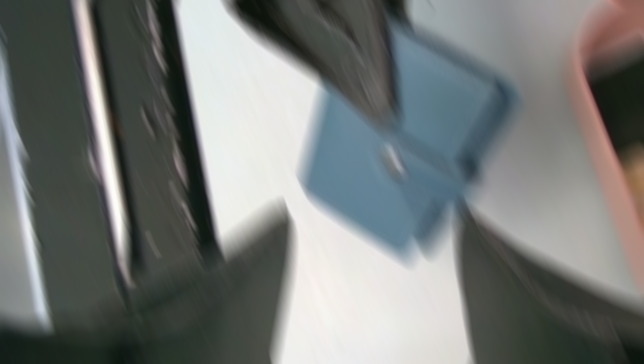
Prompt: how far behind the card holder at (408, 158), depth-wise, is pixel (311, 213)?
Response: Something like 11.1 centimetres.

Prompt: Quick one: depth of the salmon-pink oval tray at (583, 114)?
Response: I'd say 23.6 centimetres.

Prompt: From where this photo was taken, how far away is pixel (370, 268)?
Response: Pixel (370, 268) sits about 29.7 centimetres away.

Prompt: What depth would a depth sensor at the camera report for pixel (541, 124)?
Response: Looks like 26.8 centimetres.

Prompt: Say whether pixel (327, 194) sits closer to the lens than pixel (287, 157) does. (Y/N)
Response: Y

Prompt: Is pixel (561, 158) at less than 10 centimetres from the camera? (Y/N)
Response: N

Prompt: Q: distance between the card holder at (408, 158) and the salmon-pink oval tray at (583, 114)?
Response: The distance is about 11.6 centimetres.

